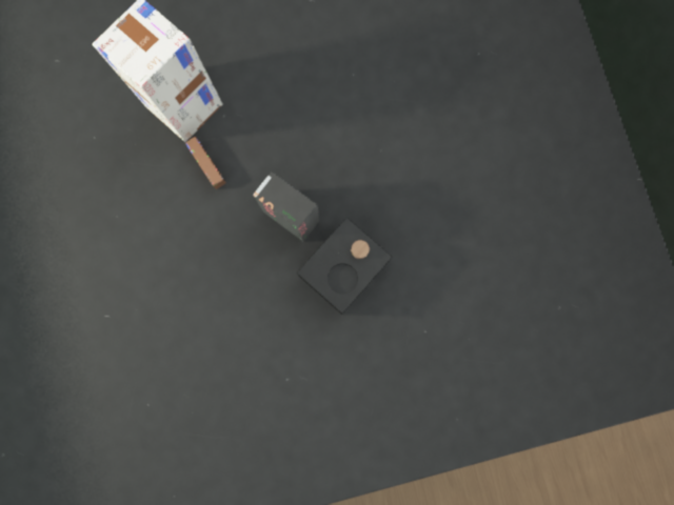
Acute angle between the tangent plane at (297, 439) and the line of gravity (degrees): 90
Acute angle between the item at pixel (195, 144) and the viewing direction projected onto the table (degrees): 34
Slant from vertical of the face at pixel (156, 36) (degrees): 90
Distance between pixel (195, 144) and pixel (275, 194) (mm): 129
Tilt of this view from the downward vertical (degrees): 8
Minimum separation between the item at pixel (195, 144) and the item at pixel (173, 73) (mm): 7
